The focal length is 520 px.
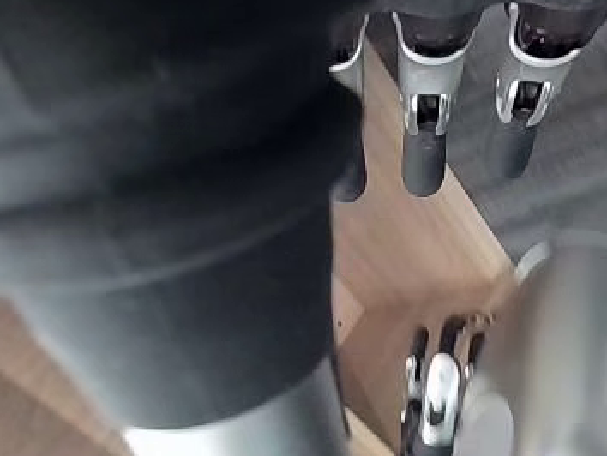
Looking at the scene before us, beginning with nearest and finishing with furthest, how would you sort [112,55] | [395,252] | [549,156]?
[112,55]
[549,156]
[395,252]

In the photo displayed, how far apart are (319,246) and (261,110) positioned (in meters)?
0.02

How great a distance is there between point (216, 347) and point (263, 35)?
2.9 cm

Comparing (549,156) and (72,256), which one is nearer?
(72,256)

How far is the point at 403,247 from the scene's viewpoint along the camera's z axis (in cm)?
89.3

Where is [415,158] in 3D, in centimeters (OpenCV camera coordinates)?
(3.8, -2.4, 18.1)

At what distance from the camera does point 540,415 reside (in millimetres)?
156

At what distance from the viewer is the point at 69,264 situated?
4.8 cm

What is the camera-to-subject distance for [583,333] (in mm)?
173

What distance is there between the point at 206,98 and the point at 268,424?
35mm

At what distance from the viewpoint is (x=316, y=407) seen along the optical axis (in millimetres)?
62

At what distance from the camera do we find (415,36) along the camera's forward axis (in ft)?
0.46

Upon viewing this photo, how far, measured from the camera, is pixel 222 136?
0.05 m

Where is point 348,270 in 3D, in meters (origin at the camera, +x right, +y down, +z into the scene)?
(0.086, 0.081, 1.000)

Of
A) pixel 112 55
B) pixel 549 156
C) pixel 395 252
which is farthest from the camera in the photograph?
pixel 395 252

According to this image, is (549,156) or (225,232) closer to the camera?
(225,232)

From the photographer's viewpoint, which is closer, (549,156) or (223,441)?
(223,441)

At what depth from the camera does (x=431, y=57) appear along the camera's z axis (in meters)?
0.15

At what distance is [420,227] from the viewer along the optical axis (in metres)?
0.85

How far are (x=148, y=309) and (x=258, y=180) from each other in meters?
0.02

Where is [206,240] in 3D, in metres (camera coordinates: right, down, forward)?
(-0.009, 0.001, 0.049)

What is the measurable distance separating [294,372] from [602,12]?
94mm
